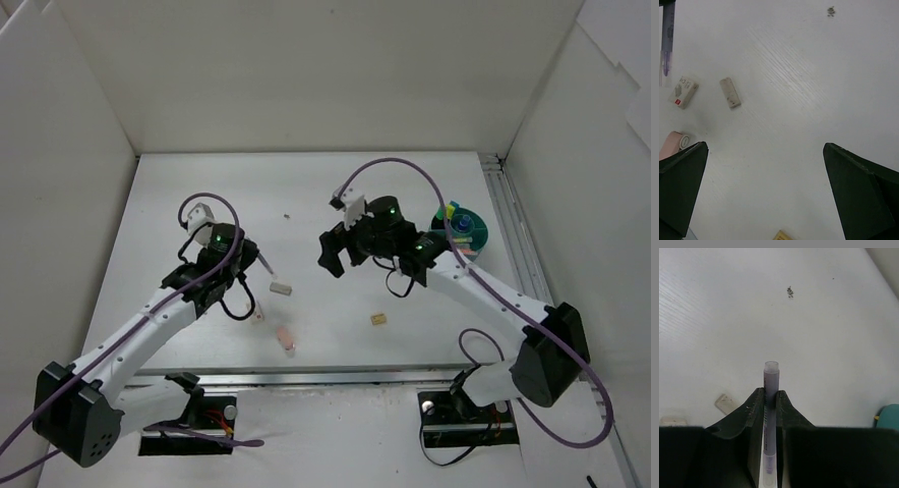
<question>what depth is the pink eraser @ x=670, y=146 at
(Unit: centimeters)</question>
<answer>32.1cm</answer>
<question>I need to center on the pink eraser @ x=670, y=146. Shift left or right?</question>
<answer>left</answer>
